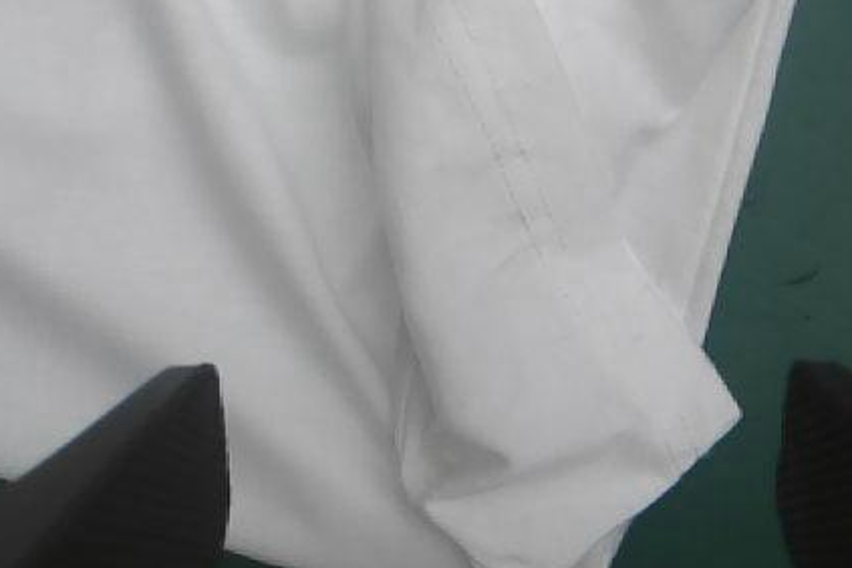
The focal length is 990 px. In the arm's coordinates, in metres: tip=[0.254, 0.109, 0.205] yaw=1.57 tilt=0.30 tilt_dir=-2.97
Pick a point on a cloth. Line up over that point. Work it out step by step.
Cloth: at (329, 67)
Going straight down, the gripper lands at: (513, 294)
Gap right in the image ≈ -0.047 m
Gap up in the image ≈ 0.049 m
Image right, in the arm's axes = (cos(yaw), sin(yaw)) = (cos(1.57), sin(1.57)) = (0.001, 1.000)
Image up, in the arm's axes = (-sin(yaw), cos(yaw)) = (-1.000, 0.001)
Move = gap right × image right + gap up × image up = -0.047 × (0.001, 1.000) + 0.049 × (-1.000, 0.001) = (-0.049, -0.047) m
Target = tip + move = (0.254, 0.109) + (-0.049, -0.047) = (0.205, 0.062) m
Distance to move = √((-0.049)² + (-0.047)²) = 0.068 m
Lined up before the move (within 0.02 m)? 0.068 ≥ 0.02, so no
